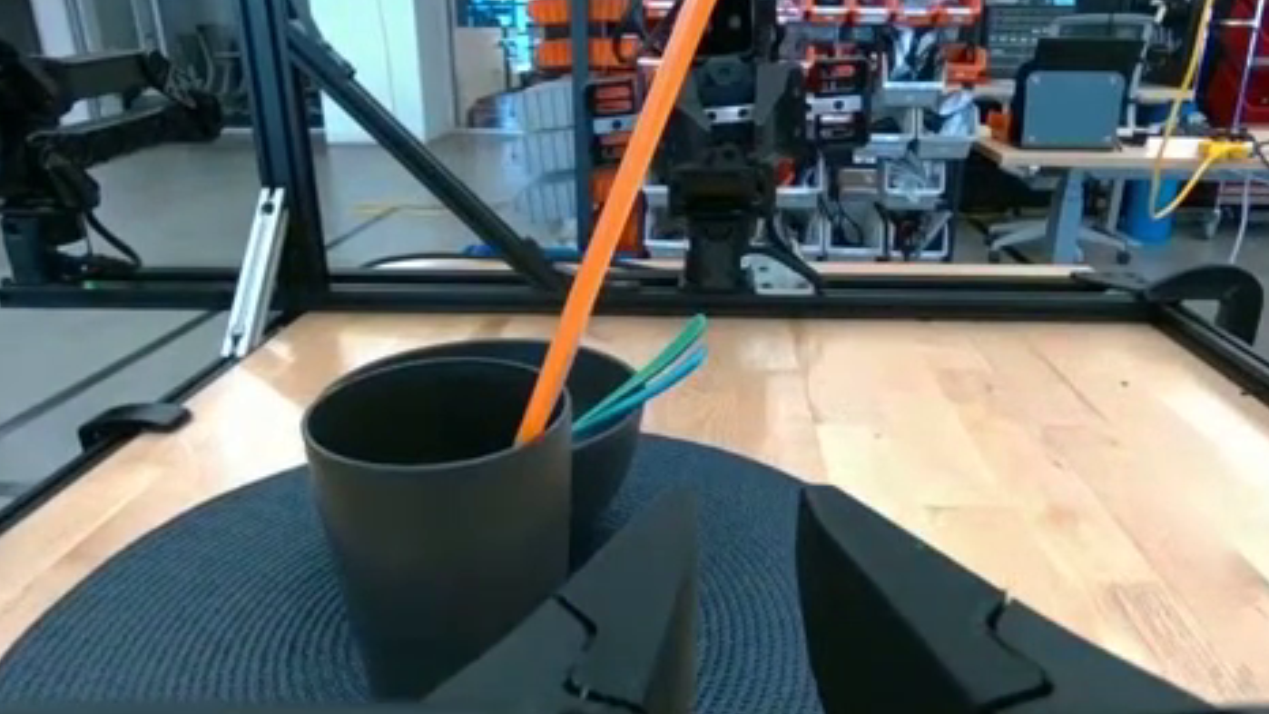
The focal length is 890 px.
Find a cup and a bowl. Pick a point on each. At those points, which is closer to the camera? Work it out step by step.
Cup: pixel (439, 497), depth ≈ 22.8 cm
Bowl: pixel (603, 374), depth ≈ 44.7 cm
Compare the depths: 22.8 < 44.7
Closer: cup
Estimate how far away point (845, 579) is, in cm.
8.5
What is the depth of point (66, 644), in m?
0.355
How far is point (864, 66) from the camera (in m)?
2.158
